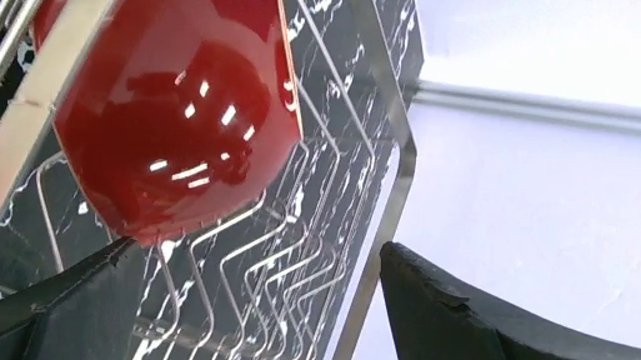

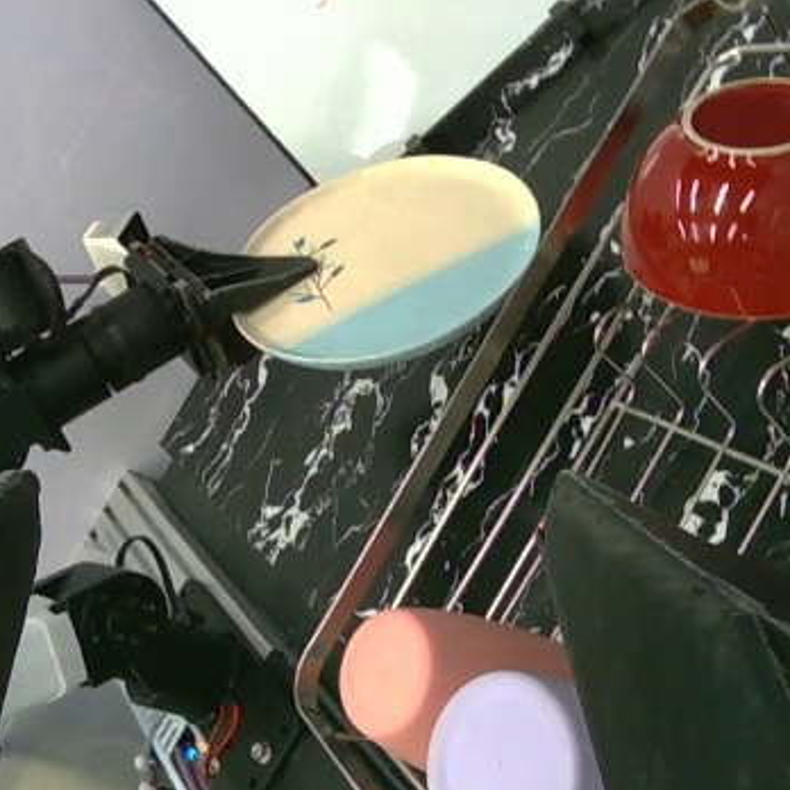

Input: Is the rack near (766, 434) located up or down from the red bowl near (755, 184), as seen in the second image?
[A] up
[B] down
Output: [B]
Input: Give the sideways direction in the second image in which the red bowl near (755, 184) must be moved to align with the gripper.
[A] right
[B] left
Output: [B]
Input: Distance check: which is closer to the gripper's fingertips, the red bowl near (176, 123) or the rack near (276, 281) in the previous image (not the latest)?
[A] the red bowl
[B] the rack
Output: [A]
